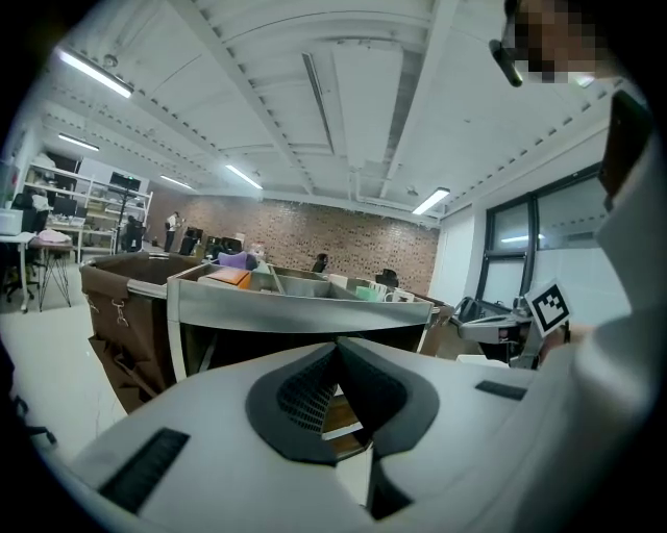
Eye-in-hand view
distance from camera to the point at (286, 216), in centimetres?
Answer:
The point at (286, 216) sits about 398.7 cm away.
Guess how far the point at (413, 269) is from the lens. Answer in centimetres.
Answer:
366.2 cm, roughly.
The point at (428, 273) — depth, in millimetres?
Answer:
Depth: 3621 mm.
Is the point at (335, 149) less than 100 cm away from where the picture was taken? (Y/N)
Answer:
N
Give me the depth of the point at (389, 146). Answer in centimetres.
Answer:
The depth is 187.0 cm.
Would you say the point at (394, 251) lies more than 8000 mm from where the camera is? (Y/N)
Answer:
N
